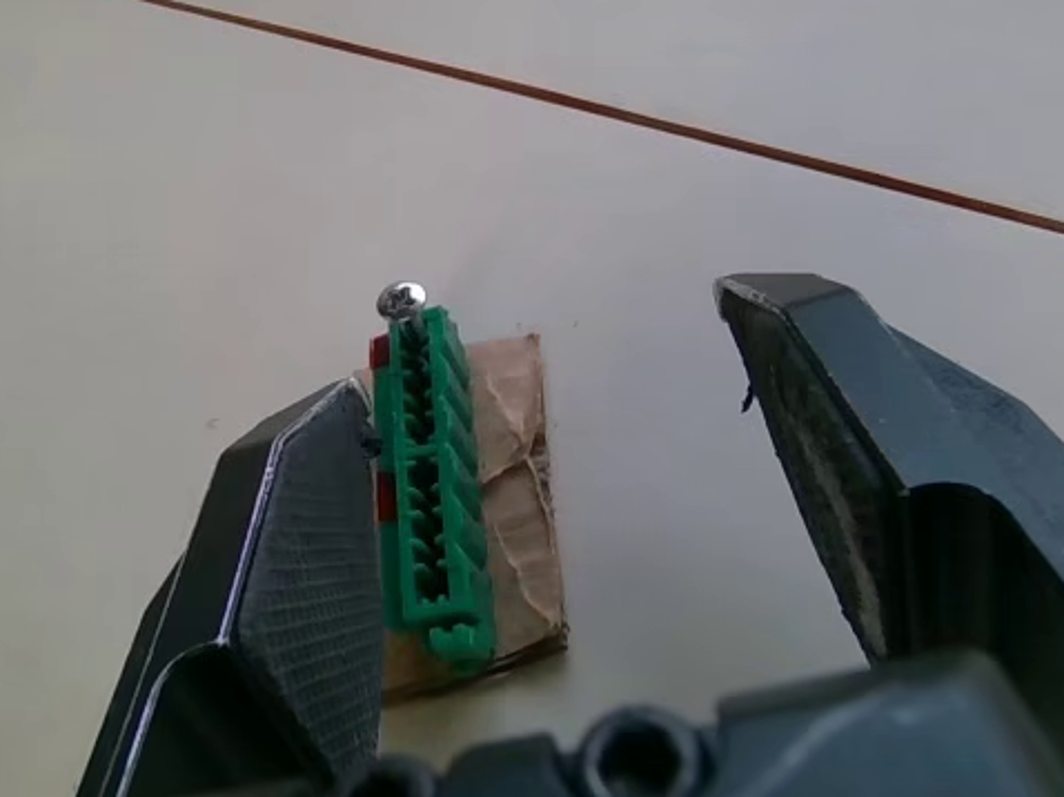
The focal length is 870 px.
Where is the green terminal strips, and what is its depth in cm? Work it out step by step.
Position in the image: (432, 486)
Edges: (412, 285), (444, 660)
Apparent span = sqrt((444 - 412)**2 + (660 - 285)**2) = 376 px
Physical span ~ 5.7 cm
Distance = focal length * physical span / apparent span = 870 * 5.7 / 376 = 13.2 cm
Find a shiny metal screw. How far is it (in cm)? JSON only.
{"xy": [399, 299], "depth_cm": 13.7}
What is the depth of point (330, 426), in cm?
9.4
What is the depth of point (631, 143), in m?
0.165
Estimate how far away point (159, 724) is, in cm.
6.2
